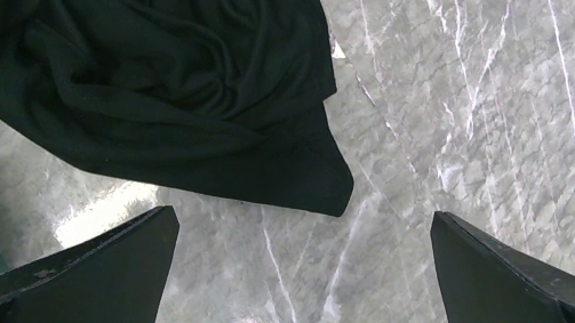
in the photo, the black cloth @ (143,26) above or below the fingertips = above
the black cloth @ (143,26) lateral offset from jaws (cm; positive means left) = 10
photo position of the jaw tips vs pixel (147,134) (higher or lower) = lower
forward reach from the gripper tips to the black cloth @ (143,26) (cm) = 14
